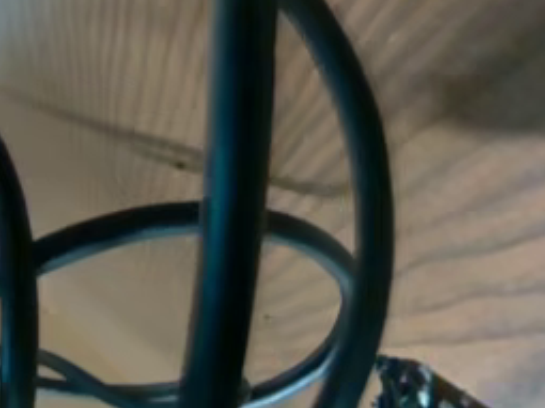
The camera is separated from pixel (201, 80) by 146 mm.
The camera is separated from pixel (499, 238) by 127 mm.
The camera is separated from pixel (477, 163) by 115 mm.
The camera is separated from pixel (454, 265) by 144 mm.
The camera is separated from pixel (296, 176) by 155 mm.
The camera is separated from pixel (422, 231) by 141 mm.
